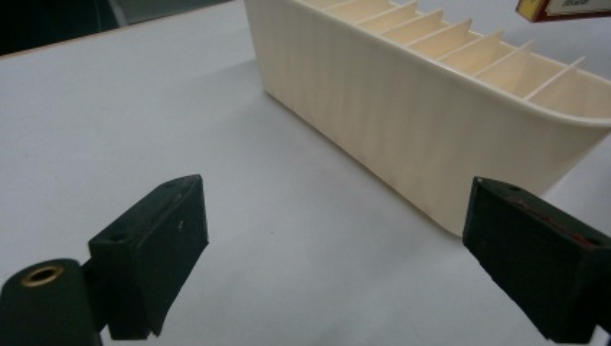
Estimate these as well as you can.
**Compute the norm of the vector from point (283, 327) to point (409, 247).
[A] 8.5 cm
[B] 11.9 cm**
[B] 11.9 cm

**Is the camera more than 20 cm away from point (15, 192)?
[A] No
[B] Yes**
[B] Yes

**How far away does point (409, 247) sit from the point where this was shot?
[A] 11.6 cm
[B] 25.5 cm**
[B] 25.5 cm

**the depth at point (531, 332)?
[A] 12.8 cm
[B] 21.3 cm
[C] 4.6 cm
[D] 7.7 cm**
[B] 21.3 cm

**Is it point (363, 126) or point (283, 327) that's farther from the camera?
[A] point (283, 327)
[B] point (363, 126)**
[B] point (363, 126)

**Depth difference? point (12, 188) vs. point (437, 94).
[A] 7.5 cm
[B] 13.2 cm
[C] 4.3 cm**
[A] 7.5 cm

